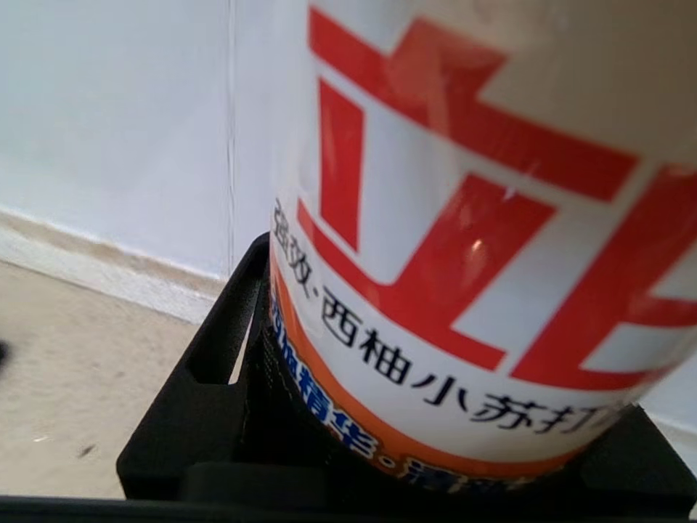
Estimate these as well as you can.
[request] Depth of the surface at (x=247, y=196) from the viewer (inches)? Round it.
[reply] 11 in.
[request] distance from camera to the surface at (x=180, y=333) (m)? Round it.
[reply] 0.33 m.
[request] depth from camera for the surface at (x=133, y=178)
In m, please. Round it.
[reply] 0.29 m.
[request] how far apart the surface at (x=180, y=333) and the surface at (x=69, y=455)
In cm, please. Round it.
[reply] 10 cm.
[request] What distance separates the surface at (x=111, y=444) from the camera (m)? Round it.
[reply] 0.28 m.
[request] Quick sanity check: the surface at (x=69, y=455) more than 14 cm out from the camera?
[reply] Yes.
